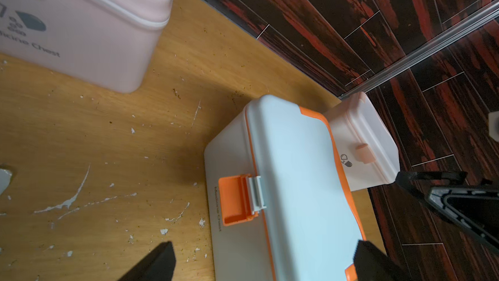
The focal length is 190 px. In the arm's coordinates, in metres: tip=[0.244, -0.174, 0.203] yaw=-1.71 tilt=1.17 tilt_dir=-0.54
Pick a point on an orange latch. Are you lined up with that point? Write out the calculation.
Orange latch: pixel (235, 201)
Going straight down, the gripper lands at: (148, 260)
Gap right in the picture ≈ 0.043 m
Gap up in the picture ≈ 0.049 m
Picture right, in the arm's axes = (cos(yaw), sin(yaw)) = (cos(-1.71), sin(-1.71)) = (-0.139, -0.990)
Picture up, in the arm's axes = (-sin(yaw), cos(yaw)) = (0.990, -0.139)
Move = gap right · picture right + gap up · picture up = 0.043 · (-0.139, -0.990) + 0.049 · (0.990, -0.139) = (0.043, -0.049) m
Goal = tip + move = (0.244, -0.174) + (0.043, -0.049) = (0.287, -0.223) m
Distance to move = √(0.043² + (-0.049)²) = 0.065 m
Lined up (within 0.02 m)? 0.065 ≥ 0.02, so no
